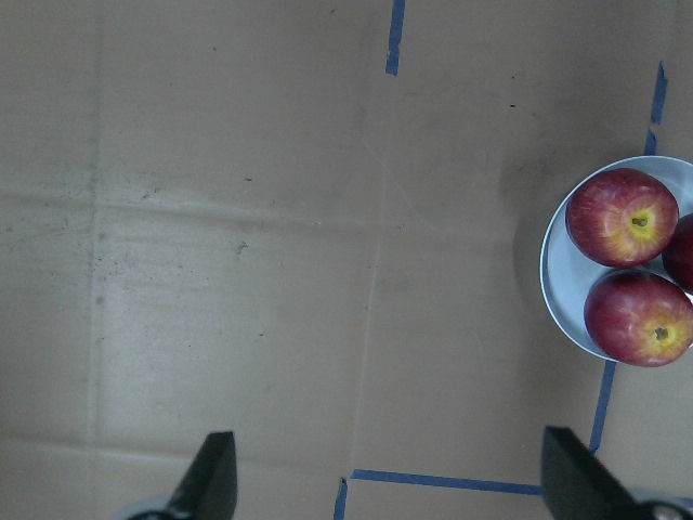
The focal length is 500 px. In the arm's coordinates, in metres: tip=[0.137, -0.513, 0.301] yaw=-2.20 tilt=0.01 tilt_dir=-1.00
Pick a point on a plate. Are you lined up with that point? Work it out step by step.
Plate: at (569, 273)
Where the gripper would land: (362, 296)
Offset right in the image ≈ 0.188 m
Offset up in the image ≈ 0.018 m
Image right, in the arm's axes = (cos(yaw), sin(yaw)) = (cos(-2.20), sin(-2.20)) = (-0.589, -0.808)
Image up, in the arm's axes = (-sin(yaw), cos(yaw)) = (0.808, -0.589)
Move = offset right * image right + offset up * image up = 0.188 * (-0.589, -0.808) + 0.018 * (0.808, -0.589) = (-0.096, -0.163) m
Goal = tip + move = (0.137, -0.513) + (-0.096, -0.163) = (0.041, -0.676) m
Distance to move = sqrt((-0.096)^2 + (-0.163)^2) = 0.189 m
Lined up (within 0.02 m)? 0.189 >= 0.02, so no
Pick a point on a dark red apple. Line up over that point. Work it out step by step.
Dark red apple: at (677, 257)
Where the gripper would land: (362, 296)
Offset right in the image ≈ 0.266 m
Offset up in the image ≈ 0.034 m
Image right, in the arm's axes = (cos(yaw), sin(yaw)) = (cos(-2.20), sin(-2.20)) = (-0.589, -0.808)
Image up, in the arm's axes = (-sin(yaw), cos(yaw)) = (0.808, -0.589)
Move = offset right * image right + offset up * image up = 0.266 * (-0.589, -0.808) + 0.034 * (0.808, -0.589) = (-0.129, -0.235) m
Goal = tip + move = (0.137, -0.513) + (-0.129, -0.235) = (0.008, -0.748) m
Distance to move = sqrt((-0.129)^2 + (-0.235)^2) = 0.268 m
Lined up to begin with (within 0.02 m)? 0.268 >= 0.02, so no
